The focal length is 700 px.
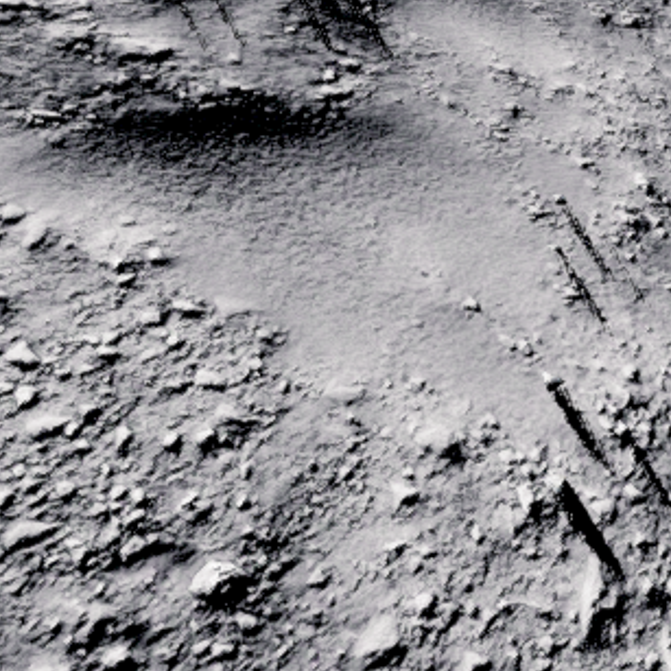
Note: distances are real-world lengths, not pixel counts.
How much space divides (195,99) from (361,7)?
1.01 metres

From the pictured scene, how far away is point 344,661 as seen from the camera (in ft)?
4.71

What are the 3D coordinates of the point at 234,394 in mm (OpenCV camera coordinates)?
(-224, 140, 1722)

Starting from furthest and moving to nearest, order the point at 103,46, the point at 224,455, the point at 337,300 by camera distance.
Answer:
1. the point at 103,46
2. the point at 337,300
3. the point at 224,455

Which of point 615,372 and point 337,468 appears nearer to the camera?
point 337,468

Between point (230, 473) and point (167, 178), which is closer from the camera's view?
point (230, 473)

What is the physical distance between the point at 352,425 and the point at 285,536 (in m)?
0.32

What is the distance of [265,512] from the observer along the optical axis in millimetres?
1569

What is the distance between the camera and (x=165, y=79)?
2.33m

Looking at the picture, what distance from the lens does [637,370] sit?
2.08 metres

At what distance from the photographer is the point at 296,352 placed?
1831mm

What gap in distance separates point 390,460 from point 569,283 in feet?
3.16

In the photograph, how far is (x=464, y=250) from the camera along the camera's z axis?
2208 mm

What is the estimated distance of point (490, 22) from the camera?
3.14m

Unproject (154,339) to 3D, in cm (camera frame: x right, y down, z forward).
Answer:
(-42, 1, 176)

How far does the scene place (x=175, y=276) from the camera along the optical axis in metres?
1.89

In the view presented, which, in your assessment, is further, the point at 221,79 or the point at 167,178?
the point at 221,79

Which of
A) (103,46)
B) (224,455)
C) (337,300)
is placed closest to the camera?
(224,455)

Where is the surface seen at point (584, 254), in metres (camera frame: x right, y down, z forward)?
(0.88, -0.28, 2.34)

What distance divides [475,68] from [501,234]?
0.97m

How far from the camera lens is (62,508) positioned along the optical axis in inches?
59.0

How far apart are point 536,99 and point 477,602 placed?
2.14 meters

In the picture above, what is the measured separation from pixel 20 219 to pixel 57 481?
715mm
